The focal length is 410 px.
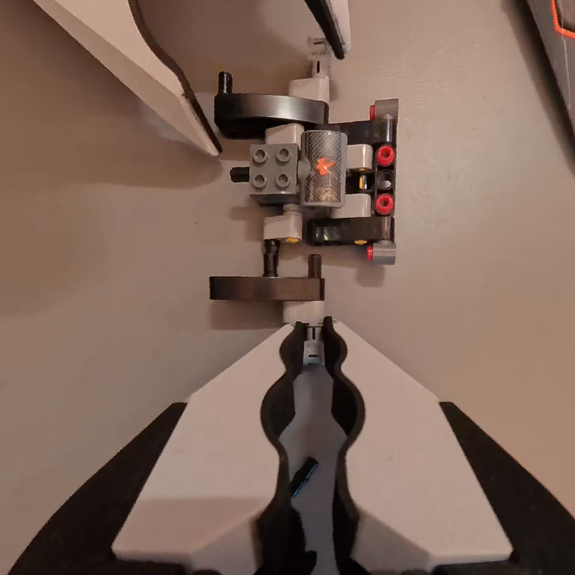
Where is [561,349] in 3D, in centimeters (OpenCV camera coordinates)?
(10.4, 2.6, 14.4)

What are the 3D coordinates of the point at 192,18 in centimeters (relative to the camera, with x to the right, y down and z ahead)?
(-3.4, -9.6, 18.1)

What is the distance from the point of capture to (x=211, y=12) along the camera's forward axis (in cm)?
18.0

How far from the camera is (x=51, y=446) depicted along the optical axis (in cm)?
15.7

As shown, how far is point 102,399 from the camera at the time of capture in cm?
15.8

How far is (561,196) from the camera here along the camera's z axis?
15.5 centimetres

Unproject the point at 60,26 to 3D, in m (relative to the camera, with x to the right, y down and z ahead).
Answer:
(-0.085, -0.093, 0.185)

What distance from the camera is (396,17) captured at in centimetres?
17.3

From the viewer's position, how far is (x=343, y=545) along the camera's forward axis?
0.136 m

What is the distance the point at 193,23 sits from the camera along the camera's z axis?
180 millimetres

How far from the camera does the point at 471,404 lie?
14.4 cm

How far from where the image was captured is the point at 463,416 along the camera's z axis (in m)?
0.083
